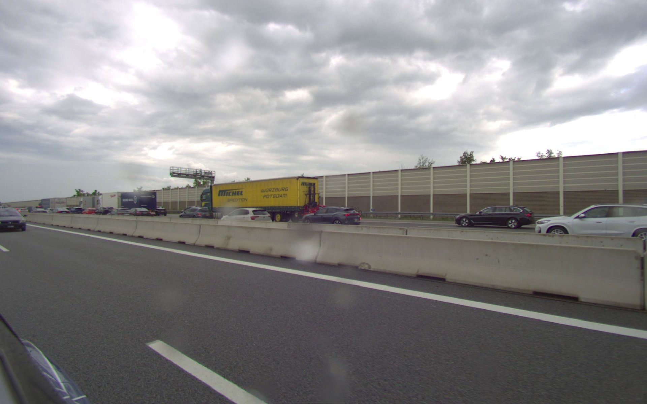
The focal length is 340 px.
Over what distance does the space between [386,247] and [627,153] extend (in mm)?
31323

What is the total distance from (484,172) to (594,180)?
8780 millimetres

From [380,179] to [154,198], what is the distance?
113 feet

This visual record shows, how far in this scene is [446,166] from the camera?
37101 mm

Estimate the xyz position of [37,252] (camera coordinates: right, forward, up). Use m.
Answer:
(-9.32, 11.14, -1.67)

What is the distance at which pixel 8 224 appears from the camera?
74.2 ft

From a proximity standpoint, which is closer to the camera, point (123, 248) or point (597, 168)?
point (123, 248)

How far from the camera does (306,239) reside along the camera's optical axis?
893cm

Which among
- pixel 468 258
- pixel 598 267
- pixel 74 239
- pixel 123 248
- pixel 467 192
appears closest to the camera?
pixel 598 267

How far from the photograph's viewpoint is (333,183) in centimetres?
4752

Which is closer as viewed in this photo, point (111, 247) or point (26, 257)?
point (26, 257)

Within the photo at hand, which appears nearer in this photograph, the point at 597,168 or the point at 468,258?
the point at 468,258

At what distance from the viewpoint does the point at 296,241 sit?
917cm

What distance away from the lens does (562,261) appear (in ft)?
17.3

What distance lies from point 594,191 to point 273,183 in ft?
90.5

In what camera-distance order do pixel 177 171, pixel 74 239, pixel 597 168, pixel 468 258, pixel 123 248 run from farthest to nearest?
1. pixel 177 171
2. pixel 597 168
3. pixel 74 239
4. pixel 123 248
5. pixel 468 258

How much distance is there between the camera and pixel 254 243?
1027 centimetres

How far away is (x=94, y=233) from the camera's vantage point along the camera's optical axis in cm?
1884

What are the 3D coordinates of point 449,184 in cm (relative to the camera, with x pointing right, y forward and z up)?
(1431, 3687, 178)

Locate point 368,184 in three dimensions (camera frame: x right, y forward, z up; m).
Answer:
(6.53, 43.75, 2.01)

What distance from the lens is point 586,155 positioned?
95.4 feet

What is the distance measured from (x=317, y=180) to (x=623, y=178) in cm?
2504

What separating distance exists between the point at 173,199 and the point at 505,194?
6977cm
